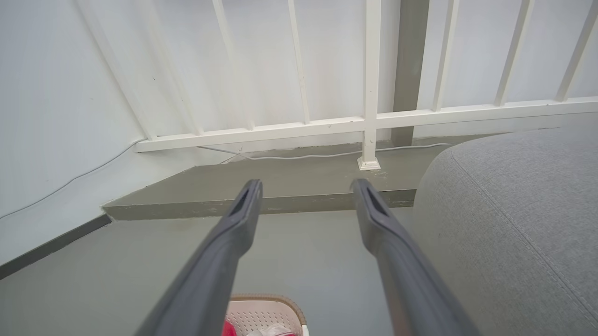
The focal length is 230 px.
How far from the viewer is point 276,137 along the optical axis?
2.535 feet

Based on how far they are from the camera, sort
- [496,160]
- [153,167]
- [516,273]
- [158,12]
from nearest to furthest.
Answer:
1. [516,273]
2. [496,160]
3. [158,12]
4. [153,167]

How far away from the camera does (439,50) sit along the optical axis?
76.6 centimetres

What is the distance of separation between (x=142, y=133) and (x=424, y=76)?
3.487ft

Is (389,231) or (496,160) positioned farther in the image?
(496,160)

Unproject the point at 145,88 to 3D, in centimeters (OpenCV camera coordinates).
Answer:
(-54.9, -27.9, 80.5)

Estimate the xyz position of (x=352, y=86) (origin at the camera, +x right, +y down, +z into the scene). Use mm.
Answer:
(205, -307, 874)

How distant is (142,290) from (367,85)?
0.86m

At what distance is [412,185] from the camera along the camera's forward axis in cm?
69.7

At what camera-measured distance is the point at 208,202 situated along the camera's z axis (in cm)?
78.9

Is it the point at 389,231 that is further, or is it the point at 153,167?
the point at 153,167

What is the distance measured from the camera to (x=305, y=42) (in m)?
0.80

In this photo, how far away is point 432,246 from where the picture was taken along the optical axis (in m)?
0.41

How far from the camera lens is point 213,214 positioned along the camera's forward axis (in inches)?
31.97

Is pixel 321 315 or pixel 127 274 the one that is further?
pixel 127 274

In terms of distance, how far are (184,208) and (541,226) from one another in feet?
2.92

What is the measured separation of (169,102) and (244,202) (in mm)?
952

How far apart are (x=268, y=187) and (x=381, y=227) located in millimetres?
725

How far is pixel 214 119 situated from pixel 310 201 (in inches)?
22.82

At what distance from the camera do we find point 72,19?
62.2 cm

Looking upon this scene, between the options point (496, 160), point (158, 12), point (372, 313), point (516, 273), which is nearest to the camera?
point (516, 273)

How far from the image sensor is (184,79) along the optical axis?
88.3 cm

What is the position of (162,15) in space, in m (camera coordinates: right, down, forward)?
(-0.479, -0.531, 0.782)
